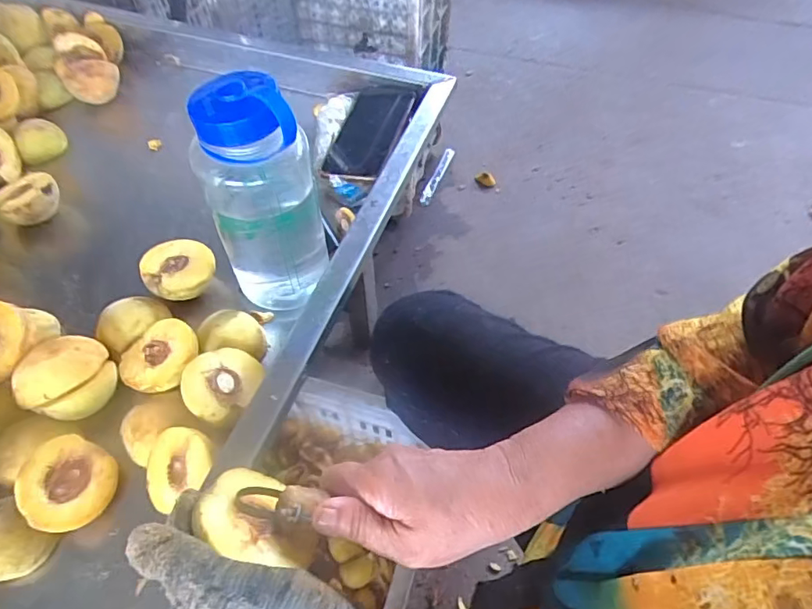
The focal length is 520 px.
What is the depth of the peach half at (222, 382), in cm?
44.1
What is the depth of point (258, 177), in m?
0.41
